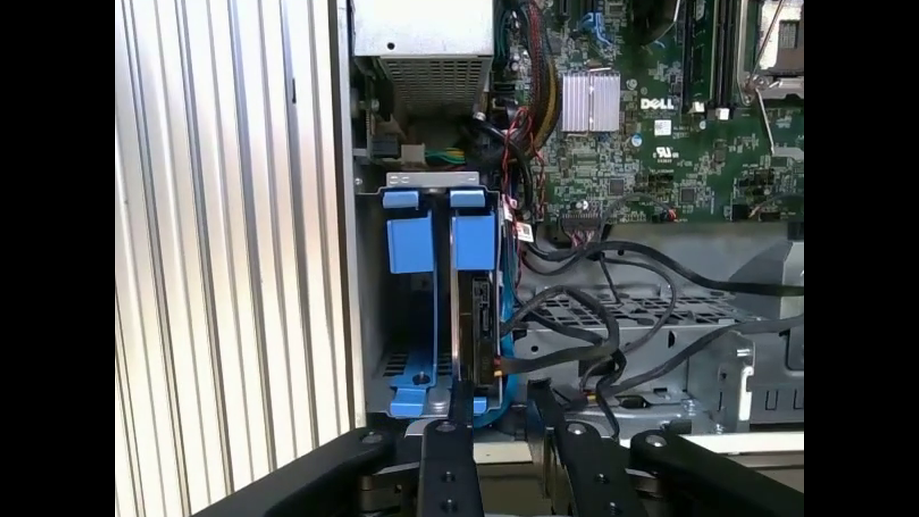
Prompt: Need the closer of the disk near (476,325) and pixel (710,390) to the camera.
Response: the disk near (476,325)

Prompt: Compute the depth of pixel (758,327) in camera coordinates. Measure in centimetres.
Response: 25.0 cm

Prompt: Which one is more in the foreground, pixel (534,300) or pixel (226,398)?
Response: pixel (534,300)

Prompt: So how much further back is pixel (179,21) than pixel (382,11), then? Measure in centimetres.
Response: 15.2 cm

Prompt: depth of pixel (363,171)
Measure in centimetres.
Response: 21.7 cm

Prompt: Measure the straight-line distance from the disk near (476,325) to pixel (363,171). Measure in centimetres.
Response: 9.4 cm

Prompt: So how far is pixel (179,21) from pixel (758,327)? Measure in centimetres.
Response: 45.6 cm

